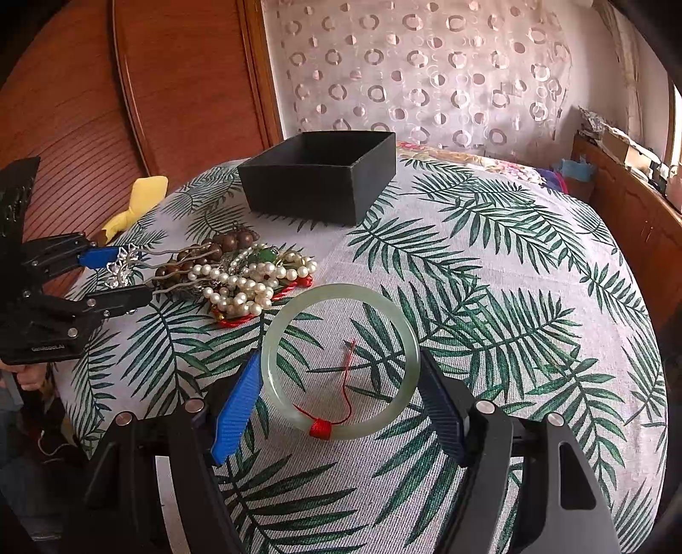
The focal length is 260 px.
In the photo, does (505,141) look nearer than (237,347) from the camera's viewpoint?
No

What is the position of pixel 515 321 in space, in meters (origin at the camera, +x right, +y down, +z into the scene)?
(0.112, 0.021, 0.139)

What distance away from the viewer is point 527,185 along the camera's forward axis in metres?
0.27

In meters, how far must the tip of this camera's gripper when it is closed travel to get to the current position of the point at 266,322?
0.06

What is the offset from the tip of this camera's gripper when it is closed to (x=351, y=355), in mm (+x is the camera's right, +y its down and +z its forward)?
(5, 1, 12)

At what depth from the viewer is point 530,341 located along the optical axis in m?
0.13

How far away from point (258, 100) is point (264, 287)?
138.2cm

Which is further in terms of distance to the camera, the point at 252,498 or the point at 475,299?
the point at 475,299

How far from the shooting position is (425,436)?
10.4 cm

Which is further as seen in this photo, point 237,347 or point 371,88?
point 371,88

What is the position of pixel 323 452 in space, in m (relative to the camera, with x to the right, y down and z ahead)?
(-0.008, 0.077, 0.105)

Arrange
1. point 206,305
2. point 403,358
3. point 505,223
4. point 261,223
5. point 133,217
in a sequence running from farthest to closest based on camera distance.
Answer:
point 133,217 > point 261,223 > point 505,223 > point 206,305 > point 403,358

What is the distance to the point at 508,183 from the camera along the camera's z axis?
273 millimetres

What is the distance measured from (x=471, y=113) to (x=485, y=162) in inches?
31.84

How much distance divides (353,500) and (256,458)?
51 millimetres

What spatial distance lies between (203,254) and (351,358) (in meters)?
0.14

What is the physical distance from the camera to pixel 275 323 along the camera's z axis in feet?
0.38

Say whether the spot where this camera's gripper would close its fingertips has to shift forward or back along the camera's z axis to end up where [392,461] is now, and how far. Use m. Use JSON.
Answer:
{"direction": "back", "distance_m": 0.031}

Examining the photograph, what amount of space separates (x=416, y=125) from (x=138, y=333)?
2144 millimetres

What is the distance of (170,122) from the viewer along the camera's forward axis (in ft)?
2.28

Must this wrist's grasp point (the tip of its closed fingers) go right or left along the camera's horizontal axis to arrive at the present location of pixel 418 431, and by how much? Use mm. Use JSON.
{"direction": "right", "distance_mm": 36}

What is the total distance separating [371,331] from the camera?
150 millimetres

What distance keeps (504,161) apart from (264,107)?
1.31m

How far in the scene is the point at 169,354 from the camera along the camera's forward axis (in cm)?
15.2

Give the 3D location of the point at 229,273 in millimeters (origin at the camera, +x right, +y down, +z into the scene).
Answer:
(-80, -10, 178)

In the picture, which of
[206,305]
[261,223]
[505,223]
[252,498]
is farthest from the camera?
[261,223]

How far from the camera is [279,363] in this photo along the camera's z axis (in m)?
0.14
